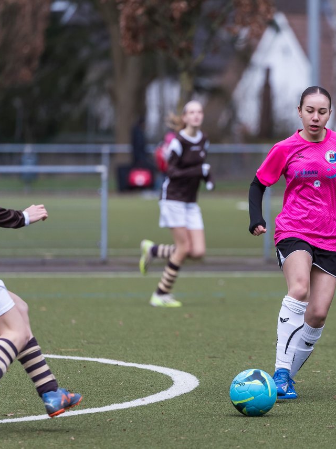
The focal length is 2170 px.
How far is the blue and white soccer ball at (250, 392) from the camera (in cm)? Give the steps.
Endpoints: (229, 393), (277, 393)
True size ≈ 27.4 cm
Apparent size = 277 − 229 = 48 px
Depth = focal length × true size ÷ apparent size = 2170 × 27.4 ÷ 48 = 1238.7 cm
